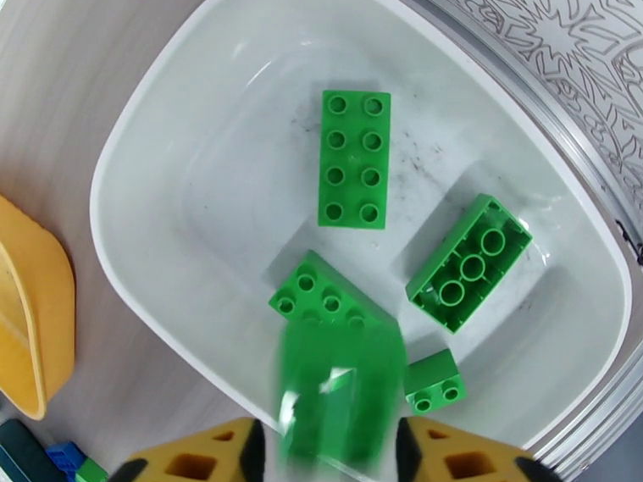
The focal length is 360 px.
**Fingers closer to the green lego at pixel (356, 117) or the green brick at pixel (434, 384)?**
The green brick.

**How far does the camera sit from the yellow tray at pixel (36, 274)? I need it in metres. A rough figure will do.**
0.16 metres.

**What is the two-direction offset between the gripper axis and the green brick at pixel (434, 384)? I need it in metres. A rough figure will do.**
Right 0.05 metres / down 0.05 metres.

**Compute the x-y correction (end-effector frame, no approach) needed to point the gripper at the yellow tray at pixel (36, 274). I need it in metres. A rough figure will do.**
Left 0.19 metres / up 0.00 metres.

